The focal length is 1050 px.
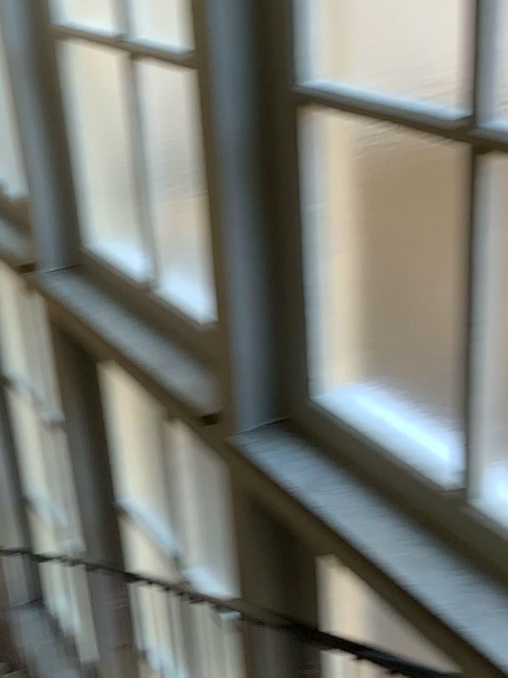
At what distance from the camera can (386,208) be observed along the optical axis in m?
2.32

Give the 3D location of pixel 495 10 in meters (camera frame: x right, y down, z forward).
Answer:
(0.44, -0.60, 1.95)

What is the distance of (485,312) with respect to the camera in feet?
7.17

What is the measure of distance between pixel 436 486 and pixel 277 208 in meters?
0.82

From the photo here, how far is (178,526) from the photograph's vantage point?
3997 mm

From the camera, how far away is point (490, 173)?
2.03 m

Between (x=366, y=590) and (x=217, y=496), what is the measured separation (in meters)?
0.69

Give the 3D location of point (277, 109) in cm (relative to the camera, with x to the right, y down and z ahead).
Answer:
(6, -57, 262)

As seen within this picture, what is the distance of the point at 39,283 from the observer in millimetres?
4109

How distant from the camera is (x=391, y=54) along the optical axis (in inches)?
90.4

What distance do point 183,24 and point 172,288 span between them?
1.27 m

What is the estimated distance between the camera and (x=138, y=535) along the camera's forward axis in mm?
4578

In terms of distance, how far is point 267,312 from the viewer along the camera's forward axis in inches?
113

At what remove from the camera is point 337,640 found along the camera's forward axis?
313 cm

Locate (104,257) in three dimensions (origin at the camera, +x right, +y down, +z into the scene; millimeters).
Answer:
(-593, -318, 4123)

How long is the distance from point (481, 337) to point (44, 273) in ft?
7.56
